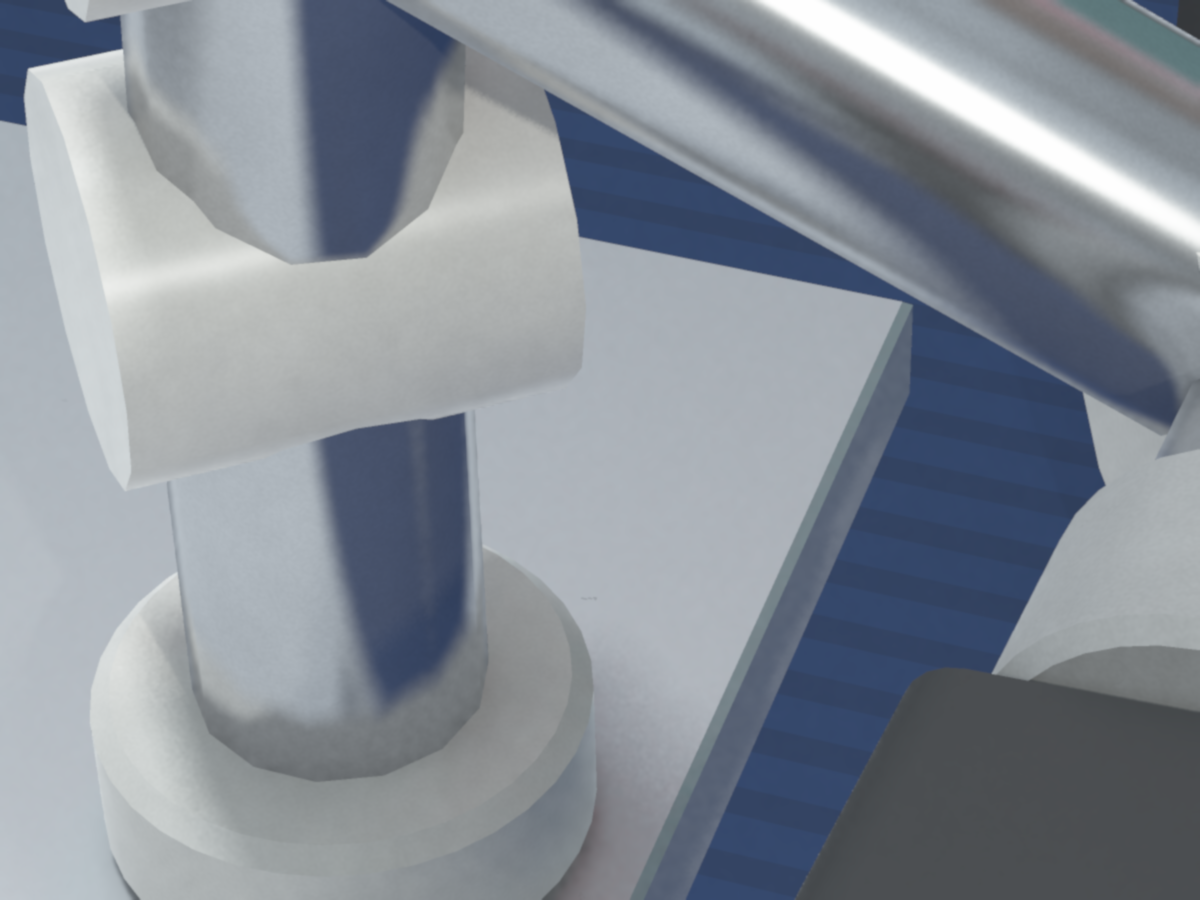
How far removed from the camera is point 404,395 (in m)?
0.672

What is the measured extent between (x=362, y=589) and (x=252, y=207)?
3.61 inches

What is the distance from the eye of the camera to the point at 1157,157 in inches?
23.36

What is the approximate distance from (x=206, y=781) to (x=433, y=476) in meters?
0.080

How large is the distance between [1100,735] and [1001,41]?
0.115 metres

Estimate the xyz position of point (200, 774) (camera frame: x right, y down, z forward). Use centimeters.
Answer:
(-7.4, 6.0, 73.8)

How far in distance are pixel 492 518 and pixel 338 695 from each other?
0.411 feet

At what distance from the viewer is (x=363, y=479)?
0.689m

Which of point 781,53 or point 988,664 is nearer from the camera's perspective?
point 781,53

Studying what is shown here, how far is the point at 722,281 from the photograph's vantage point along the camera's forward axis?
0.899 m

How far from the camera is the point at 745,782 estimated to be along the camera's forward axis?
5.855 feet

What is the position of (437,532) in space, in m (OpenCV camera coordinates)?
(-0.029, 0.015, 0.709)

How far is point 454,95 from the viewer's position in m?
0.645

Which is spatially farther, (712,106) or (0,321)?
(0,321)

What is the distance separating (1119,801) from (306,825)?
0.242m

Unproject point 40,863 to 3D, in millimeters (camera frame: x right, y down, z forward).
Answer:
(-108, 80, 770)

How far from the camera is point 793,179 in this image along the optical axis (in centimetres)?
59.8

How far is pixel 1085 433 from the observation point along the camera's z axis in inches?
77.04

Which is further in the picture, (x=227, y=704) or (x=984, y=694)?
(x=227, y=704)

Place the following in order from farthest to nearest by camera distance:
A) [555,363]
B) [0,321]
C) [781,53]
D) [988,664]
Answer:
[988,664], [0,321], [555,363], [781,53]

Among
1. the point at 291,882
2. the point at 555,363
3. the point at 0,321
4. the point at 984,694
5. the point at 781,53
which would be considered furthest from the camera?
the point at 0,321

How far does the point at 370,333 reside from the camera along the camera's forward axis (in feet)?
2.160

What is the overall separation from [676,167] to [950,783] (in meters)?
1.610
